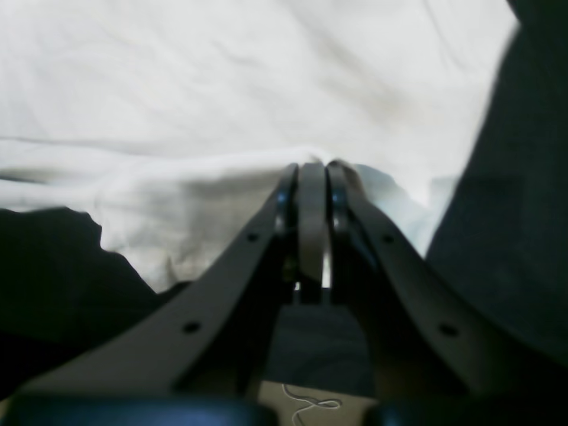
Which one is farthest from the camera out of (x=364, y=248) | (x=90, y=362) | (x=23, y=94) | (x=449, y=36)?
(x=23, y=94)

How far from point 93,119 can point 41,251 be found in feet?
0.481

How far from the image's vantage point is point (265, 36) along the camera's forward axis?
0.599 ft

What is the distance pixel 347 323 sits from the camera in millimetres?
214

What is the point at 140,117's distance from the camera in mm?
228

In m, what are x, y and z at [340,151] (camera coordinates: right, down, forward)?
(0.033, -0.036, 0.184)

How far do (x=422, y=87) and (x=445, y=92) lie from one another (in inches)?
0.46

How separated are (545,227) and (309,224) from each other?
0.473 feet

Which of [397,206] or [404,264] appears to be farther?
[397,206]

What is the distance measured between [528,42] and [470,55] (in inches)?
0.98

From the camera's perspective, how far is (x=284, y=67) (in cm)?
18.4

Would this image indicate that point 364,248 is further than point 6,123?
No

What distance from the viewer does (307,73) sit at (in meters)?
0.180

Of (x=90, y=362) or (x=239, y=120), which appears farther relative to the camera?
(x=239, y=120)

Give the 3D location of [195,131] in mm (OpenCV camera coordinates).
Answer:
(-56, -53, 216)

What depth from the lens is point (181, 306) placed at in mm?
66

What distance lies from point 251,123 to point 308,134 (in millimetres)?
37

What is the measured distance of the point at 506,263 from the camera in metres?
0.167

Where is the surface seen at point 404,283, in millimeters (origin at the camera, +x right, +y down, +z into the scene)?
(25, 15, 65)

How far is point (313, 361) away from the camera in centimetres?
23.3

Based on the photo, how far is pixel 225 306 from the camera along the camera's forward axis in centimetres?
6.4

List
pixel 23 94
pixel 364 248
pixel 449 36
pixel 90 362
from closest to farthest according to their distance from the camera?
pixel 90 362
pixel 364 248
pixel 449 36
pixel 23 94

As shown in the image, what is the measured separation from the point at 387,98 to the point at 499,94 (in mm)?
54
